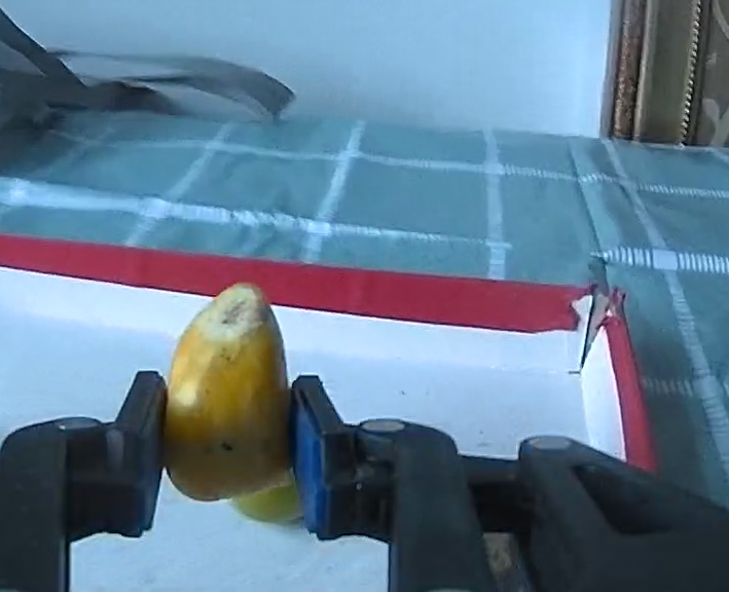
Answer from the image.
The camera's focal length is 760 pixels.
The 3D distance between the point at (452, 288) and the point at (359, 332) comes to 3.9 centimetres.
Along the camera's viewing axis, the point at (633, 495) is 8.3 centimetres out.
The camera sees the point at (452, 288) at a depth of 28.9 centimetres.
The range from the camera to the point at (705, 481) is 24.4 centimetres.
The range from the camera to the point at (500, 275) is 36.2 centimetres.
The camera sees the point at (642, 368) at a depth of 30.0 centimetres.
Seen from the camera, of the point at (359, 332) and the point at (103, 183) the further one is the point at (103, 183).
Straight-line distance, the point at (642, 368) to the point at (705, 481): 6.6 centimetres.
